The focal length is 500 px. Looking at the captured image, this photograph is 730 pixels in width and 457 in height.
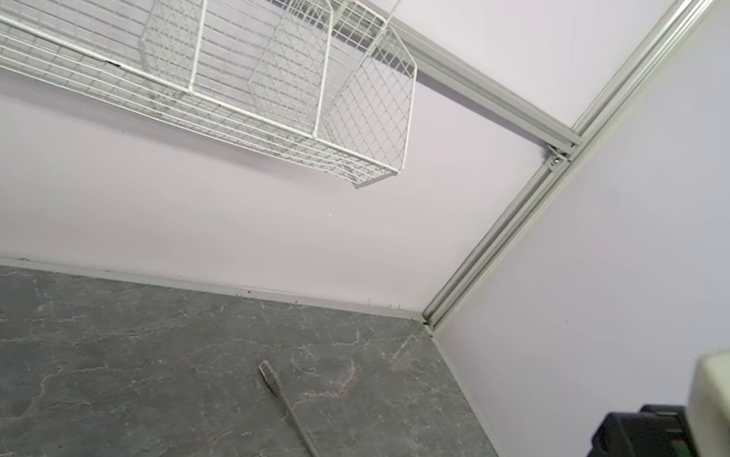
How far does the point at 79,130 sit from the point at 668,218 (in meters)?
0.768

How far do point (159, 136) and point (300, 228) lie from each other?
234 mm

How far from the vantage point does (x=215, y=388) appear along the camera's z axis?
57.4cm

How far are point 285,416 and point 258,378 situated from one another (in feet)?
0.180

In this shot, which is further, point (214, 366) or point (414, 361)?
point (414, 361)

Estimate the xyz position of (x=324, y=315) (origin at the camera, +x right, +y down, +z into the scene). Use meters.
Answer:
(-0.063, 0.129, 0.793)

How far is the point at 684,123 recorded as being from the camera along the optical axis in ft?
2.439

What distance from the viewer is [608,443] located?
0.163 meters

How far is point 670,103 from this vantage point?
2.507ft

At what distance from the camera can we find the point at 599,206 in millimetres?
815

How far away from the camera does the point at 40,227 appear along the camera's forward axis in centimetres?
56.2

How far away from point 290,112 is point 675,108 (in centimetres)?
57.5

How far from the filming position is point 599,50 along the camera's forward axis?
0.753m

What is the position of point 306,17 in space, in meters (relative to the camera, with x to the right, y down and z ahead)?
(-0.060, -0.199, 0.521)

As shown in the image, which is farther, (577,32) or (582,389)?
(582,389)

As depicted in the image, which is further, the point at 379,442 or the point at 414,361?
the point at 414,361

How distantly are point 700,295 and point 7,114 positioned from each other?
2.770 feet

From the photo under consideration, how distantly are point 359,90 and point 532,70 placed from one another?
0.272m

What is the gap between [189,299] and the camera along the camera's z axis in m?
0.655

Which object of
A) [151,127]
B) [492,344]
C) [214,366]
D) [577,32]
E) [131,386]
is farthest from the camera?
[492,344]

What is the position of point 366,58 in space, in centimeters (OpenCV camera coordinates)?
(0.1, -17.5, 56.6)

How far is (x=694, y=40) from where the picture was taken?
2.482ft

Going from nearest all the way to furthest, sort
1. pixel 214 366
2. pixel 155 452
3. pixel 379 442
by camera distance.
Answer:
1. pixel 155 452
2. pixel 214 366
3. pixel 379 442
